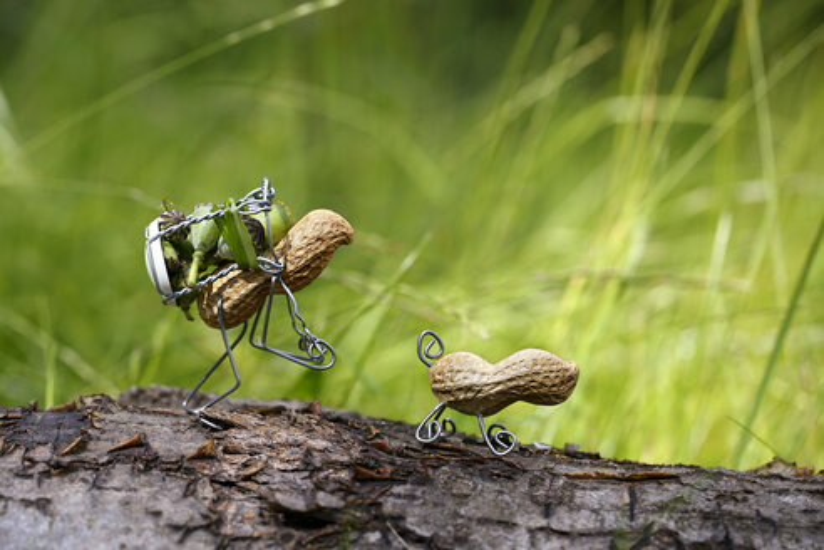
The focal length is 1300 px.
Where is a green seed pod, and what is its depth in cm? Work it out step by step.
Location: (201, 242)
Endpoints: (193, 285), (208, 203)
Span in the image = sqrt((208 - 193)**2 + (285 - 203)**2) = 83 px
Real span ~ 2.0 cm
Distance from the camera = focal length * real span / span in the image = 1300 * 2.0 / 83 = 31.3 cm
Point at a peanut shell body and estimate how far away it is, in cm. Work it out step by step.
Location: (295, 270)
Endpoints: (203, 321), (347, 222)
Span in the image = sqrt((347 - 203)**2 + (321 - 222)**2) = 175 px
Real span ~ 4.1 cm
Distance from the camera = focal length * real span / span in the image = 1300 * 4.1 / 175 = 30.5 cm
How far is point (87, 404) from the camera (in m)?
0.296
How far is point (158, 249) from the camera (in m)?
0.305
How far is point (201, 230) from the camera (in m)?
0.304
